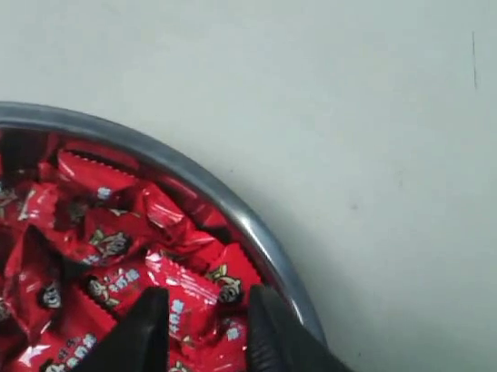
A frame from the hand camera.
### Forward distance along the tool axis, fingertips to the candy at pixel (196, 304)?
approx. 3.2 cm

